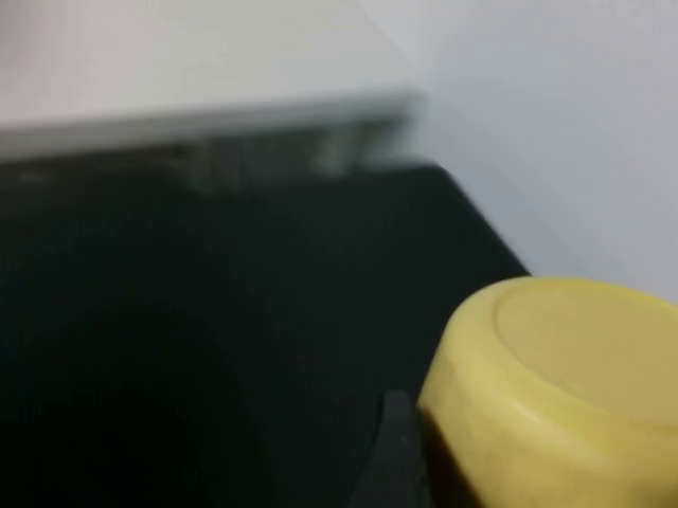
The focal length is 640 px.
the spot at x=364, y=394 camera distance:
47.3 cm.
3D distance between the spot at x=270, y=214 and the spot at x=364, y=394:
20.0 cm.
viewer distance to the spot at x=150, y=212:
56.3 cm.
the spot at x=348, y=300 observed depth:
53.5 cm.
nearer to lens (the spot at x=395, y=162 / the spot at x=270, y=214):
The spot at x=270, y=214.
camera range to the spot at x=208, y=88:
67.1 cm.
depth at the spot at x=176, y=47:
71.9 cm.
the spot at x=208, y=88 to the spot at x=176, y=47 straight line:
8.7 cm.
